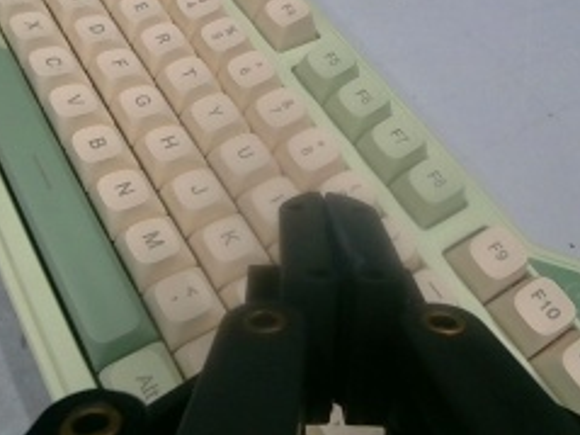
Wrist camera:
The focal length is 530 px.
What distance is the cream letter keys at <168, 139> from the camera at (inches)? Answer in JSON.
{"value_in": 6.4}
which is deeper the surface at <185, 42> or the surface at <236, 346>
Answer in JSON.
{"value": "surface at <185, 42>"}
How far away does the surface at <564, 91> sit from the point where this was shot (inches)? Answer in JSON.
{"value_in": 10.3}
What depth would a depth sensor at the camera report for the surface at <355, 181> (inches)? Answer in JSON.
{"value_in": 6.3}
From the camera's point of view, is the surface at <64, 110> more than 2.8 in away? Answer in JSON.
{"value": true}
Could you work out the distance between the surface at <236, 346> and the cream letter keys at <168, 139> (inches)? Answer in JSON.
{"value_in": 4.3}
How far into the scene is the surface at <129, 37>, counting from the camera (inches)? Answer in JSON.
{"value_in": 7.5}
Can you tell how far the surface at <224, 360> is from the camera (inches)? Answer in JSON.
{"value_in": 2.5}
